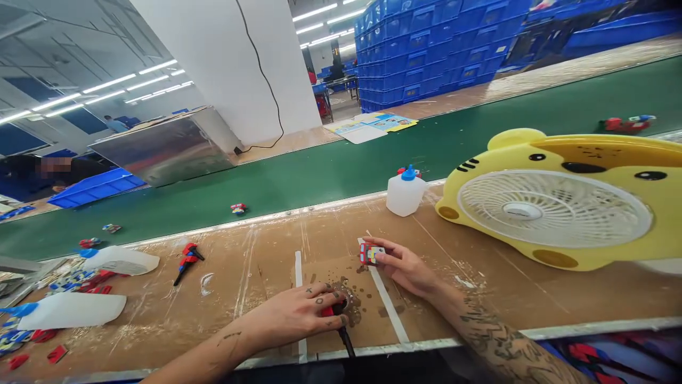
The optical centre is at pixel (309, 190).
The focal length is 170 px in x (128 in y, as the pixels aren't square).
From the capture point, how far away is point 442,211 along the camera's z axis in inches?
16.29

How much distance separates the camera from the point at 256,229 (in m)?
0.57

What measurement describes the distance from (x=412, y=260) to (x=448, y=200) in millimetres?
215

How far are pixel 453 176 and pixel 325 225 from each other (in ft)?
1.12

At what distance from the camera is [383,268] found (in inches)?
13.67

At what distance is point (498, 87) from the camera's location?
3.436ft

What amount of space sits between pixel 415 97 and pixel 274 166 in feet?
4.14

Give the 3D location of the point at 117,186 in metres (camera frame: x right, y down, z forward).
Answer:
(-1.403, -0.039, 1.220)

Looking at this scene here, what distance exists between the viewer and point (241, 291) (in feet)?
1.35

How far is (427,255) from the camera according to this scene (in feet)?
1.22

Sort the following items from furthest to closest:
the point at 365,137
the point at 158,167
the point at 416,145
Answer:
the point at 158,167, the point at 365,137, the point at 416,145

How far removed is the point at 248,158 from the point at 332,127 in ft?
2.10

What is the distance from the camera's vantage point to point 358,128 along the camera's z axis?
3.435 feet

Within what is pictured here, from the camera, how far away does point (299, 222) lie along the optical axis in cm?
53.6

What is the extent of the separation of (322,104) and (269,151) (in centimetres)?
314.4

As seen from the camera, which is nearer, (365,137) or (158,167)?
(365,137)

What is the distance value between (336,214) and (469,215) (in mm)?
314

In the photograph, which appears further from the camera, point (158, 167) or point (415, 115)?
point (158, 167)

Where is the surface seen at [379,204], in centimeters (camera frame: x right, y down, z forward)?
(22.3, 5.6, 52.4)

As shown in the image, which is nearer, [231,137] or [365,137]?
[365,137]

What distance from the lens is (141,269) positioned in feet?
1.69

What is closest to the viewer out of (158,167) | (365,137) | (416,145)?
(416,145)

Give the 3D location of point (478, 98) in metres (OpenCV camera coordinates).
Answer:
(1.020, -0.732, 0.995)
